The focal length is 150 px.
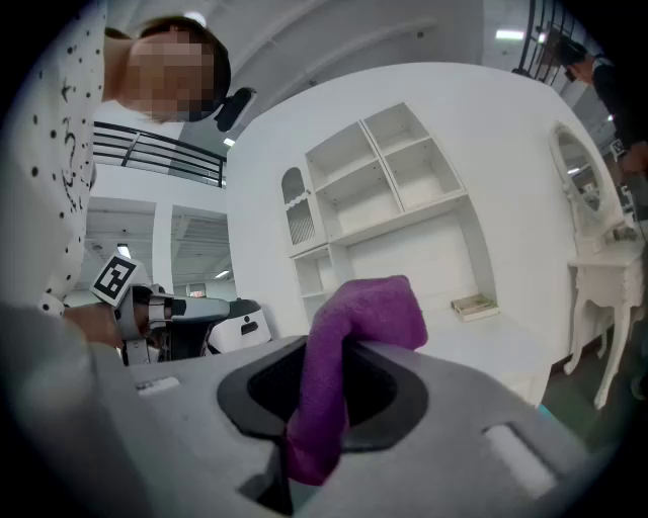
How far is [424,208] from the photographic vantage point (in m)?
0.579

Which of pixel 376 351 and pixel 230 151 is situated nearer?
pixel 376 351

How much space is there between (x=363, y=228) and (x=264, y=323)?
1.175 m

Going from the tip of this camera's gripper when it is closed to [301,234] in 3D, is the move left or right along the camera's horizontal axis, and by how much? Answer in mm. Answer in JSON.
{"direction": "left", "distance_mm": 145}

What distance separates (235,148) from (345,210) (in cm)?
248.5

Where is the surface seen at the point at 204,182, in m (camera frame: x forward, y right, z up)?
(1.835, -1.900, 1.215)

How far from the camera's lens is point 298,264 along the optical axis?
955 mm

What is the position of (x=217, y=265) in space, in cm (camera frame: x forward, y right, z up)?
(481.3, -394.6, -16.0)

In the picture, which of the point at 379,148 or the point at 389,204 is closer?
the point at 379,148

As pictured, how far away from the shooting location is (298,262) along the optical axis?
0.960m

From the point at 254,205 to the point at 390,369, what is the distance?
187.1 centimetres

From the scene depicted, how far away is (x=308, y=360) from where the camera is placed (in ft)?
0.284

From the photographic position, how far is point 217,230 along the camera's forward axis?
261.2 centimetres

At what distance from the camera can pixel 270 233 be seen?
1432 mm

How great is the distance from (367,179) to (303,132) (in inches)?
38.34

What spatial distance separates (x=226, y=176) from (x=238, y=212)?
1001 millimetres

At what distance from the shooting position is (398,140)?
789 millimetres

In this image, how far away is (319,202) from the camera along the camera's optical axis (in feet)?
2.750

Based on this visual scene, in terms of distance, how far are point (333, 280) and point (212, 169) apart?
2.932 m

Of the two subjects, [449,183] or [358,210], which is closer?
[449,183]

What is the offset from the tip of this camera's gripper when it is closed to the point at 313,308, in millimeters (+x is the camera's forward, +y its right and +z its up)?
(853, -82, -250)

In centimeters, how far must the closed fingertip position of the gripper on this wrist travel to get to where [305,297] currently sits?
84.0

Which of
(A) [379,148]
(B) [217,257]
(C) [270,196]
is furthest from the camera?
(B) [217,257]

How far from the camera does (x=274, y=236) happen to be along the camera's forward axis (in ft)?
4.591

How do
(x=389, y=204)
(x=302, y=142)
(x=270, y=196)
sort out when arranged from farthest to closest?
(x=270, y=196) > (x=302, y=142) > (x=389, y=204)

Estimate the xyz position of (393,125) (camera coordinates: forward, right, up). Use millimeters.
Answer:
(713, 405, 829)

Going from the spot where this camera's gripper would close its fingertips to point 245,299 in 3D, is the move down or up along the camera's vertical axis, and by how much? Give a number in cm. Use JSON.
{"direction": "down", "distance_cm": 27.3}
